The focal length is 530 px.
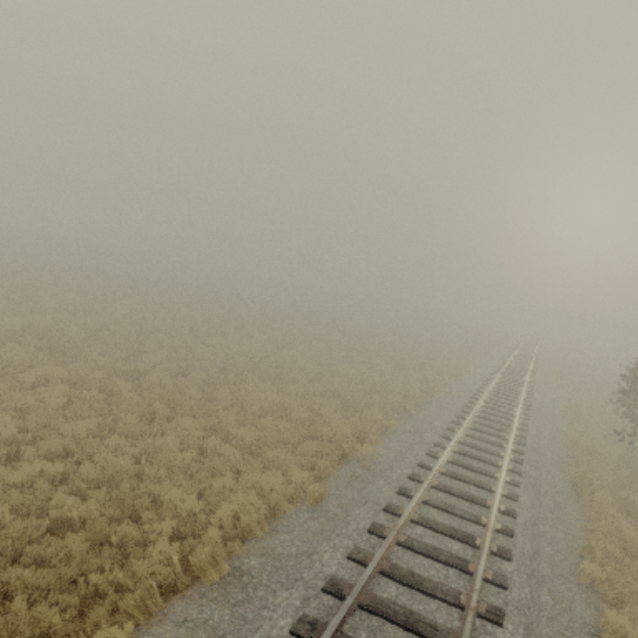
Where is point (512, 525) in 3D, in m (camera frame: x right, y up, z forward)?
(4.13, -4.44, 10.97)

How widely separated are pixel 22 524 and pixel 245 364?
1378 centimetres

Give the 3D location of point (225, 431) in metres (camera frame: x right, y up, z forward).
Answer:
(-2.39, -2.92, 13.31)

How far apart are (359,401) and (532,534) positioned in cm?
943

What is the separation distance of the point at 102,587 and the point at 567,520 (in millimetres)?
10478

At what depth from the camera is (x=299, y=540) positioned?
28.8ft

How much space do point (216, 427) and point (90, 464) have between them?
3975 millimetres

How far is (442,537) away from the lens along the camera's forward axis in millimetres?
9731

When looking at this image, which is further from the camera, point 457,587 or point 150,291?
point 150,291

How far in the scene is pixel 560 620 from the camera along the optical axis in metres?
8.14

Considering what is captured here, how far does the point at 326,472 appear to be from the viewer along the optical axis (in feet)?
40.7

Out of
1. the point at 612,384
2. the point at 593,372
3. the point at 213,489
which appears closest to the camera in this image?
the point at 213,489

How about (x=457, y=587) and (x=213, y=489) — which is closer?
(x=457, y=587)

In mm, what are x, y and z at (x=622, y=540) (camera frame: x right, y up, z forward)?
(6970, -5136, 11824)

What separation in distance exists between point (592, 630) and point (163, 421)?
10.4m

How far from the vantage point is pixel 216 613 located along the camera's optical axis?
258 inches

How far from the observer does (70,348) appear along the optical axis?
59.1ft

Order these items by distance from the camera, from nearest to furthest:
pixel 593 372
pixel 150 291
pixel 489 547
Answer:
pixel 489 547 < pixel 150 291 < pixel 593 372

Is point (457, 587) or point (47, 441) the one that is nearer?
point (457, 587)
